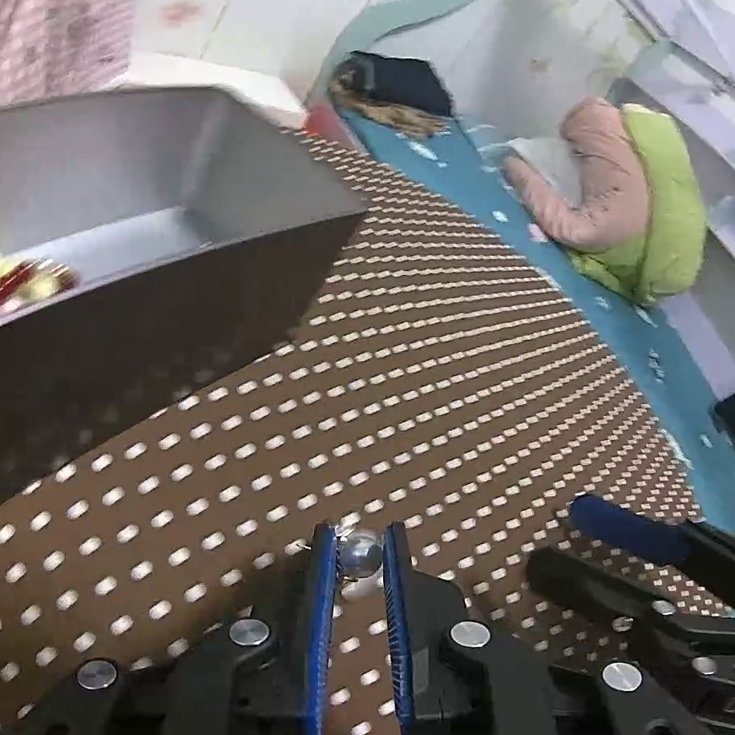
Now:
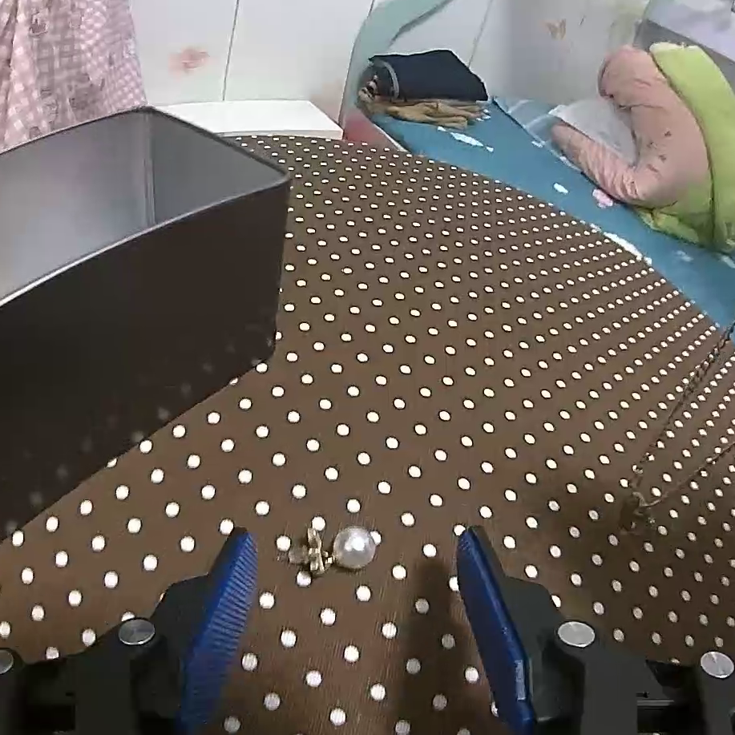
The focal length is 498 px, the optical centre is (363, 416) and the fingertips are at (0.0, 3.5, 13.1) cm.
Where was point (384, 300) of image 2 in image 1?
[365, 311]
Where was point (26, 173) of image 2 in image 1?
[91, 125]
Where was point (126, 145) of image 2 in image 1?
[194, 125]
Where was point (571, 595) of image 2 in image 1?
[509, 612]
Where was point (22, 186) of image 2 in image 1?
[82, 137]
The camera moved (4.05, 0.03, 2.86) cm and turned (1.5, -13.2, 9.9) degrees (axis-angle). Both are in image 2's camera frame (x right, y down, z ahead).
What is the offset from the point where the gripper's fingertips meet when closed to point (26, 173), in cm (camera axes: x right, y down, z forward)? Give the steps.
In image 1: (91, 125)
Lens distortion: too large to triangulate
Depth by eye ~ 13.1 cm
Right of the camera ~ -12.0 cm
Down from the camera ~ -8.6 cm
Offset = (right, down, depth) - fingertips = (-12.0, -8.6, 13.1) - (0.0, 3.5, 13.1) = (-12.0, -12.1, 0.0) cm
Would closing now pinch that exact spot? no
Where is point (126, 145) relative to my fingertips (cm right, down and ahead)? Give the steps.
In image 1: (194, 125)
Lens distortion: significant, but it mostly cancels in the depth
Corrected for the turn = (194, 125) rotated by (-1.5, 13.2, -9.9) degrees = (273, 180)
Shift in x = 273 - 126 = 147 px
Pixels from centre = 273 - 363 = -90 px
Depth = (focal length * move right - pixels from centre * move ahead) / shift = (498 * 4.05 - (-90) * 2.86) / 147 = (2016.9 - (-257.4)) / 147 = 2274.3 / 147 = 15.5 cm
Right of the camera ~ -9.1 cm
Down from the camera ~ -10.4 cm
Offset = (right, down, depth) - fingertips = (-9.1, -10.4, 15.5) - (0.0, 3.5, 13.1) = (-9.1, -13.9, 2.4) cm
Would closing now pinch that exact spot? no
